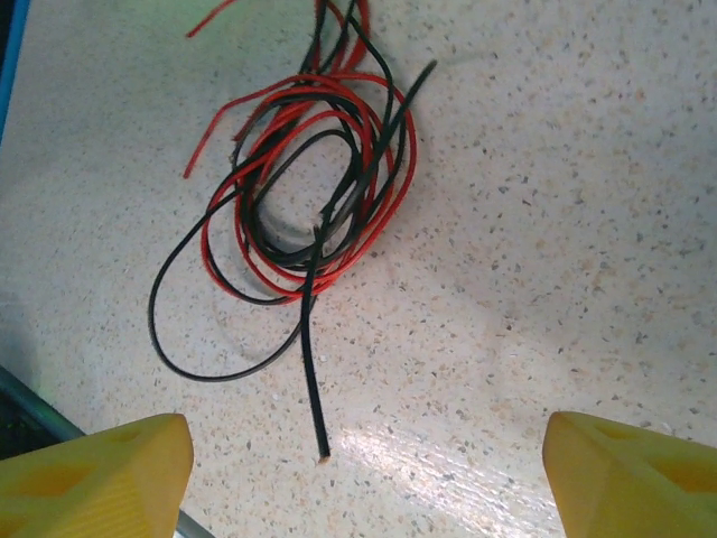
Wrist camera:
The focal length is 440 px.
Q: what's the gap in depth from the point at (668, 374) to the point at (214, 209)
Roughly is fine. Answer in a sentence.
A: The gap is 9 cm.
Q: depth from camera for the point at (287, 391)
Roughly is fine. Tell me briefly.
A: 25 cm.
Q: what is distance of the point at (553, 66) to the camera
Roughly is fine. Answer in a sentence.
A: It's 19 cm away.
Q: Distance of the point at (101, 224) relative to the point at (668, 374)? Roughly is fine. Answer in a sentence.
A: My estimate is 41 cm.
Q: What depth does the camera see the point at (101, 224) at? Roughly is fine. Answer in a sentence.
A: I'd say 38 cm.
